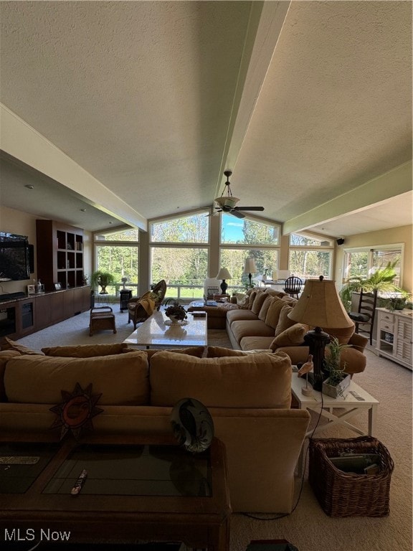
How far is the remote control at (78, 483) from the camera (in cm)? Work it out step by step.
Edges: (86, 470), (72, 496)
Real size parallel to the image plane ≈ 11.1 cm
Apparent size = √((86 − 72)² + (496 − 470)²) = 30 px
Focal length ≈ 250 px
Distance = focal length × real size ÷ apparent size = 250 × 11.1 ÷ 30 = 92.5 cm
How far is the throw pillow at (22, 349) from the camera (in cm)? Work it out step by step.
Edges: (0, 345), (43, 353)
Real size parallel to the image plane ≈ 28.9 cm
Apparent size = √((43 − 0)² + (353 − 345)²) = 44 px
Distance = focal length × real size ÷ apparent size = 250 × 28.9 ÷ 44 = 164.2 cm
